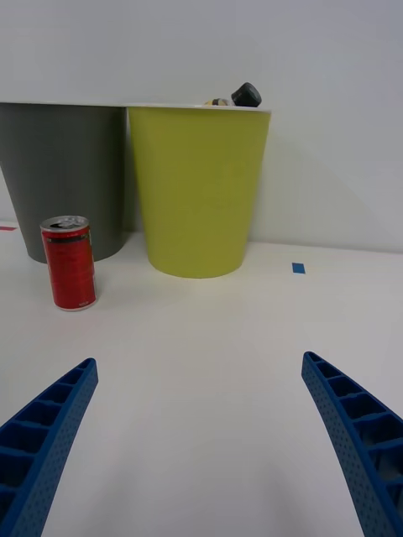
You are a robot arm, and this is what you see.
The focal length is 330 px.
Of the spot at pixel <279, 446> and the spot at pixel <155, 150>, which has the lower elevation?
spot at pixel <279, 446>

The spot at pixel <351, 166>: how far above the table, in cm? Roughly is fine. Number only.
15

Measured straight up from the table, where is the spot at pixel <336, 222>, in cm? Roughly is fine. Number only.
5

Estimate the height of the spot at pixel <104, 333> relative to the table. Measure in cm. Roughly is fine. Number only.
0

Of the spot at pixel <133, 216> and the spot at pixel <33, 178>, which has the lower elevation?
spot at pixel <133, 216>

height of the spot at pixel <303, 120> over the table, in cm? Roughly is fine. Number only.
22

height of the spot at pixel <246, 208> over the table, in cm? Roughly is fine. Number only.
10

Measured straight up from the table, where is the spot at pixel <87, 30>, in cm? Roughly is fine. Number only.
33

